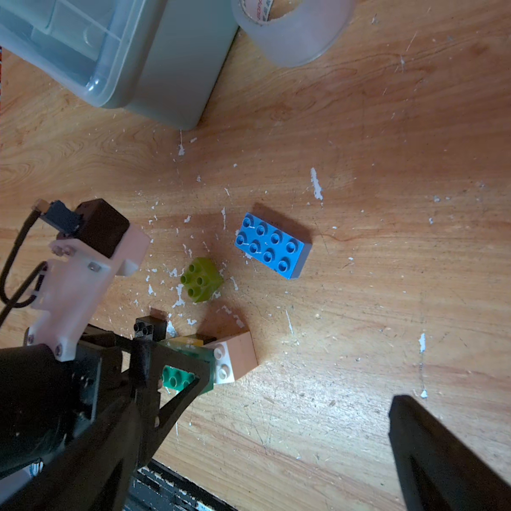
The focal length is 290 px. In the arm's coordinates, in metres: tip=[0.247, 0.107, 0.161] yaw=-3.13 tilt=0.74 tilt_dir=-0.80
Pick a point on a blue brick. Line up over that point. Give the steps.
Blue brick: at (261, 240)
Where the gripper would land: (366, 329)
Offset right in the image ≈ -0.083 m
Offset up in the image ≈ 0.065 m
Image right, in the arm's axes = (cos(yaw), sin(yaw)) = (cos(-3.13), sin(-3.13)) = (-1.000, -0.012)
Image up, in the arm's axes = (-sin(yaw), cos(yaw)) = (0.012, -1.000)
Move = offset right × image right + offset up × image up = -0.083 × (-1.000, -0.012) + 0.065 × (0.012, -1.000) = (0.084, -0.064) m
Goal = tip + move = (0.247, 0.107) + (0.084, -0.064) = (0.331, 0.043) m
Length of the move = √(0.084² + (-0.064)²) = 0.106 m
Lined up before the move (within 0.02 m)? 0.106 ≥ 0.02, so no
